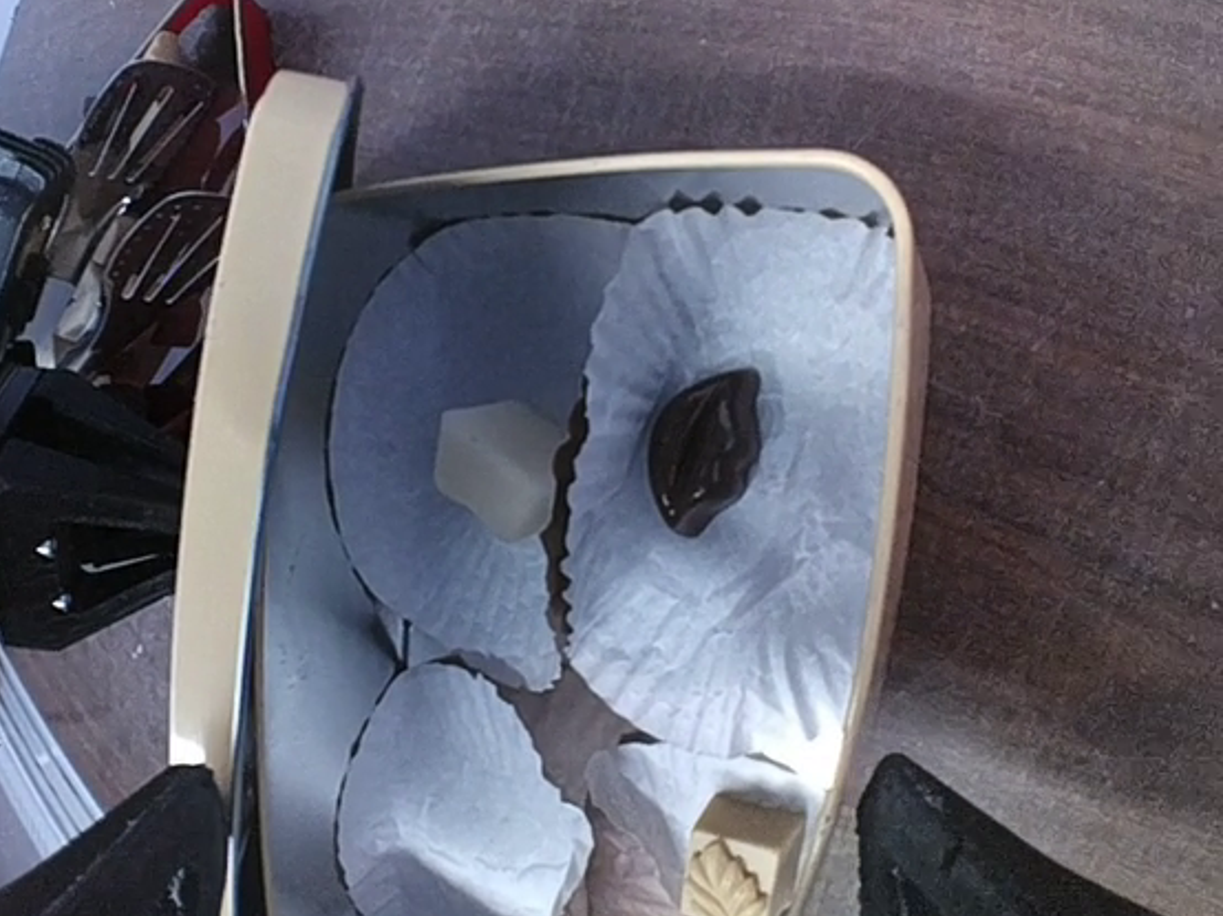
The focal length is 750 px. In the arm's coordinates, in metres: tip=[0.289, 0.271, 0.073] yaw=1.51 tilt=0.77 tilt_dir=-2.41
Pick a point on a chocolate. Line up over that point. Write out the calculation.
Chocolate: pixel (705, 442)
Spot straight below the gripper: (683, 722)
Gap right in the picture ≈ 0.007 m
Gap up in the picture ≈ 0.053 m
Picture right, in the arm's axes = (cos(yaw), sin(yaw)) = (cos(1.51), sin(1.51)) = (0.061, 0.998)
Picture up, in the arm's axes = (-sin(yaw), cos(yaw)) = (-0.998, 0.061)
Move = gap right * picture right + gap up * picture up = 0.007 * (0.061, 0.998) + 0.053 * (-0.998, 0.061) = (-0.052, 0.010) m
New position = tip + move = (0.289, 0.271) + (-0.052, 0.010) = (0.237, 0.281) m
Length of the move = sqrt((-0.052)^2 + 0.010^2) = 0.053 m
Lined up before the move (within 0.02 m)? 0.053 >= 0.02, so no
